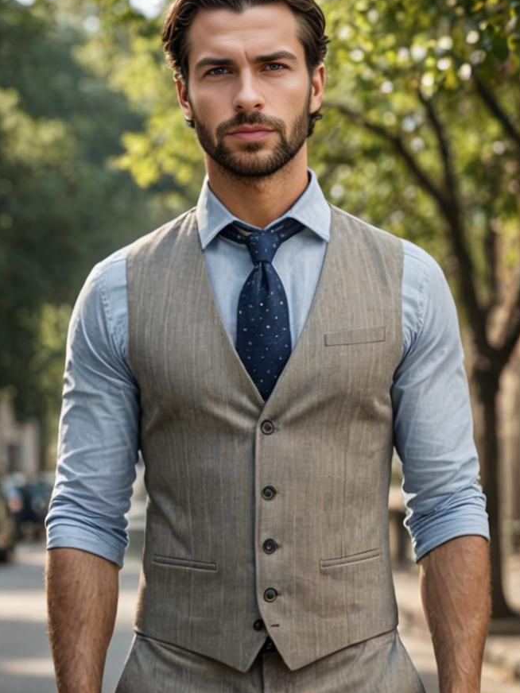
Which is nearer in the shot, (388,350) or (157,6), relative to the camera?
(388,350)

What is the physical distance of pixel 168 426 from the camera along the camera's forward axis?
9.18 ft

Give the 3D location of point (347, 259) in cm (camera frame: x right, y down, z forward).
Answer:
(15, -15, 292)

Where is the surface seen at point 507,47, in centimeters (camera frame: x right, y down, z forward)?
(107, -129, 719)

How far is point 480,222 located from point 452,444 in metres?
16.4

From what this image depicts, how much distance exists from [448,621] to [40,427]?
48.6 m

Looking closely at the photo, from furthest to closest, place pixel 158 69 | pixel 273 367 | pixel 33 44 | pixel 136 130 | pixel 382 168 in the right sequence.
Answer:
pixel 136 130
pixel 33 44
pixel 158 69
pixel 382 168
pixel 273 367

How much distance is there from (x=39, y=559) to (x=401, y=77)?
22069 millimetres

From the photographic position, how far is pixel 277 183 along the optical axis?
2.91 meters

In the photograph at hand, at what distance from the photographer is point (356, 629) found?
275 cm

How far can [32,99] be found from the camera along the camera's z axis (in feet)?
124

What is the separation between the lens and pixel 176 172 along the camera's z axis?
1739 cm

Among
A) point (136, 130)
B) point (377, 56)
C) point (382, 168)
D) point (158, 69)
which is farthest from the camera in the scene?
point (136, 130)

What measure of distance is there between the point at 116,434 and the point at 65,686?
1.44 feet

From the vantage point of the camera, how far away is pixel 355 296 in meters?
2.86

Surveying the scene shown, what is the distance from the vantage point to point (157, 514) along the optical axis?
2.82m

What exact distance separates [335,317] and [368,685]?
0.62 meters

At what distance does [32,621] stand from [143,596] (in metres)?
14.6

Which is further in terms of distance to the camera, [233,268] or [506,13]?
[506,13]

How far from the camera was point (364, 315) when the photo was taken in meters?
2.84

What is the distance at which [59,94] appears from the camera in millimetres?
39601

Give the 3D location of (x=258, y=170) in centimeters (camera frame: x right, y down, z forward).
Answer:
(0, -30, 287)
